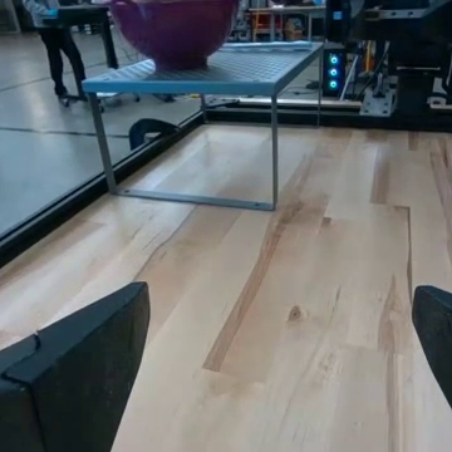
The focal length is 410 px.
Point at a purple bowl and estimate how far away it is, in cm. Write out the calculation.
Pixel: (176, 30)
Endpoints: (123, 35), (226, 35)
Apparent size = 226 - 123 = 103 px
Real size ≈ 13.7 cm
Depth = focal length × real size / apparent size = 410 × 13.7 / 103 = 54.5 cm
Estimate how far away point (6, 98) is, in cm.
341.9
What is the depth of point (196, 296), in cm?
42.3
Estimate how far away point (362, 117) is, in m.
0.846
